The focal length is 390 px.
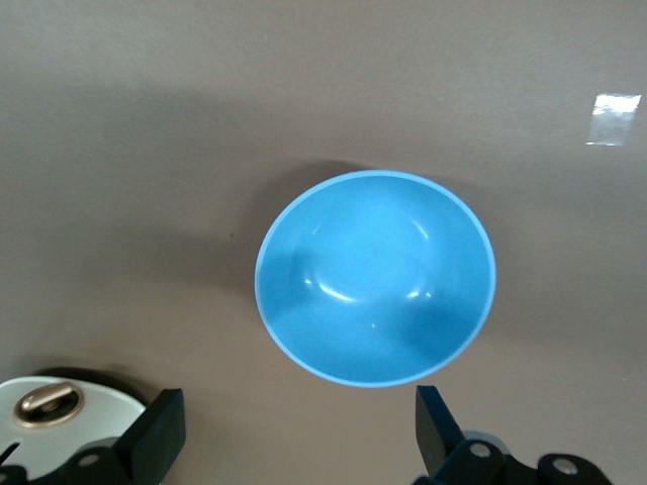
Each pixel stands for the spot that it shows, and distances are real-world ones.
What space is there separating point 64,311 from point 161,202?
0.403 ft

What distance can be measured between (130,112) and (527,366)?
1.098 ft

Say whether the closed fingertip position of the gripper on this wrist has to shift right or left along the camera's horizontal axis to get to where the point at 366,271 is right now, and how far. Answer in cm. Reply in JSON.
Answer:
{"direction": "right", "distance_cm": 3.8}

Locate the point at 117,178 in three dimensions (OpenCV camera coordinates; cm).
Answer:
(-13.9, -4.5, 25.8)

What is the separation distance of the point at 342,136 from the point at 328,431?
24.2 centimetres

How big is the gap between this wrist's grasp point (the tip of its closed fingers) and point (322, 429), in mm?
190

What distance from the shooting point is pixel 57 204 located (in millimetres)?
266

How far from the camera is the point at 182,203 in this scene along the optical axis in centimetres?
26.3

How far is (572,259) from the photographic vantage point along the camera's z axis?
269 mm

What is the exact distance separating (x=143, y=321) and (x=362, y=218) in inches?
7.25

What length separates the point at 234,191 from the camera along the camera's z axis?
0.259 m

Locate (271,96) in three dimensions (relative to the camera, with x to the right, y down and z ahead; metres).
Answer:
(-0.034, -0.091, 0.237)

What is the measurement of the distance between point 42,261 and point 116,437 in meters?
0.137

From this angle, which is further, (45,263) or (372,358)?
(45,263)

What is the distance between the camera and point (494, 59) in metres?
0.226

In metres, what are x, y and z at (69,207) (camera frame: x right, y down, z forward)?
(-0.177, -0.027, 0.266)

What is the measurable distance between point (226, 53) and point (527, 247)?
0.231 meters

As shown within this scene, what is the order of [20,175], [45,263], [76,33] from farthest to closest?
[45,263]
[20,175]
[76,33]

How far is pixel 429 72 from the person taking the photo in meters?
0.230

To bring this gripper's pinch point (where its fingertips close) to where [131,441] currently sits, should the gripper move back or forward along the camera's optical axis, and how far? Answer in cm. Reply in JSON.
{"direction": "back", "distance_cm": 5.0}

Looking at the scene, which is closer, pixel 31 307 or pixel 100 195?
pixel 100 195

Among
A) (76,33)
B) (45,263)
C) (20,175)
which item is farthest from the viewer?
(45,263)

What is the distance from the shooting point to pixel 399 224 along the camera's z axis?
26.0 centimetres

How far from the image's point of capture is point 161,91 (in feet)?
0.781

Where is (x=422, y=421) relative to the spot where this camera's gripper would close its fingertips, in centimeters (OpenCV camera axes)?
(4.4, 0.0, -2.6)

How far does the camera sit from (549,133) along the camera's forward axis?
0.240m

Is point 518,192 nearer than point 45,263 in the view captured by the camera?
Yes
